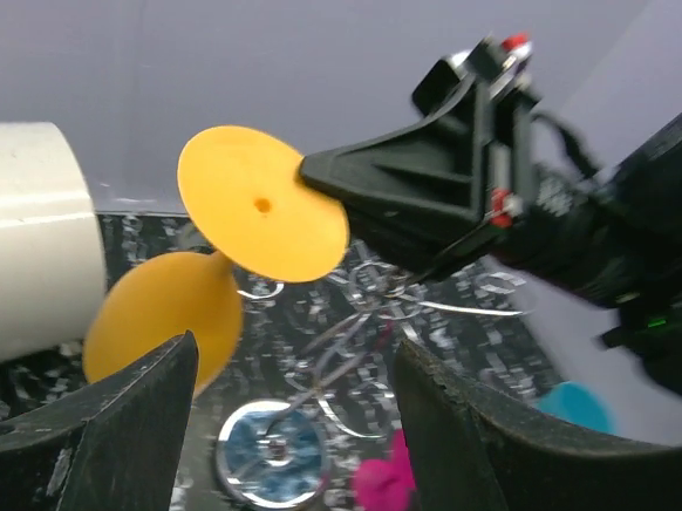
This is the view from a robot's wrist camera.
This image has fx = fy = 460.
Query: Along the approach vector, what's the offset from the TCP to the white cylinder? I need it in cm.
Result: 17.7 cm forward.
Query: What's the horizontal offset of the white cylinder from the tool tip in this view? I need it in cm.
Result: 24.1 cm to the left, approximately.
